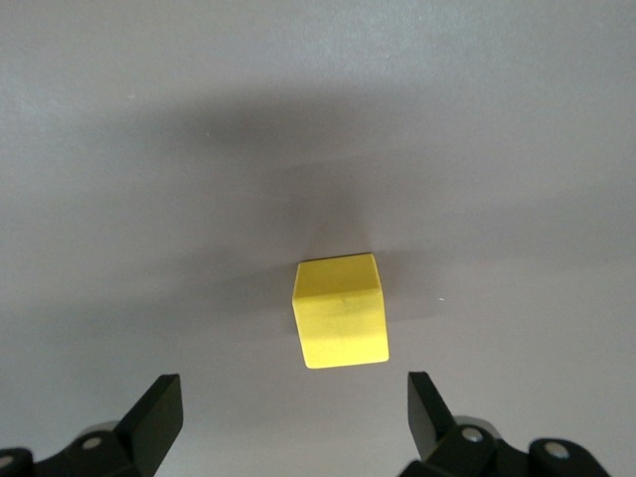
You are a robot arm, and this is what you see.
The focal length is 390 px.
Which direction, left or right, aligns the end effector with the yellow block?
1: right
2: left
1
gripper pushed 92 millimetres where it points... still short of the yellow block?
1: No
2: Yes
1
